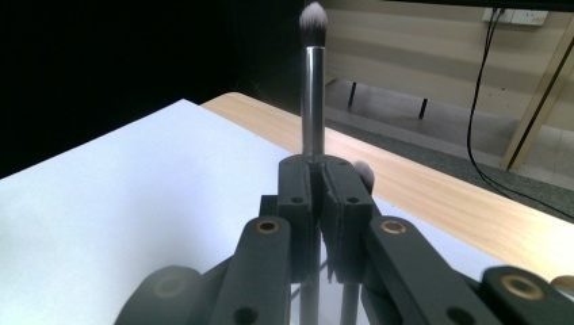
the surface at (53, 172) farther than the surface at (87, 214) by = 0.065 meters
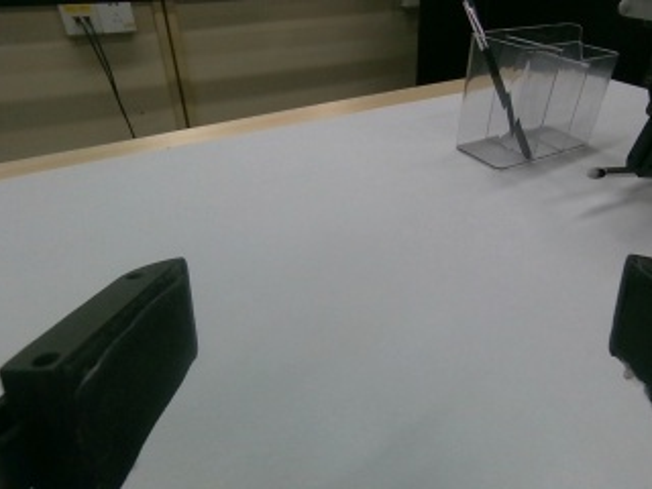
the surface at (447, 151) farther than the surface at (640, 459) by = 0.239 meters
